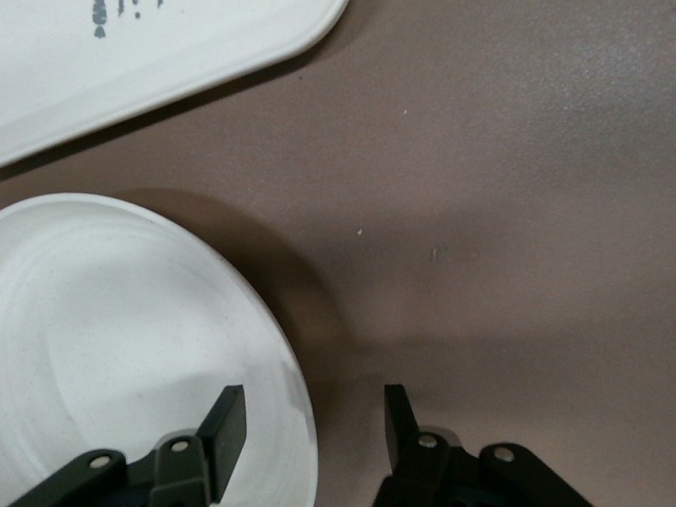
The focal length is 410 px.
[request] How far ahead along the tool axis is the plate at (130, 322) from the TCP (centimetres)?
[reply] about 2.8 cm
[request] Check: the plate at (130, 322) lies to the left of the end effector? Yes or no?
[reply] yes
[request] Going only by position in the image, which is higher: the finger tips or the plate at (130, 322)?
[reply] the plate at (130, 322)
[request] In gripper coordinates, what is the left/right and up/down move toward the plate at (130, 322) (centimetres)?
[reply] 8.6 cm left, then 2.6 cm up
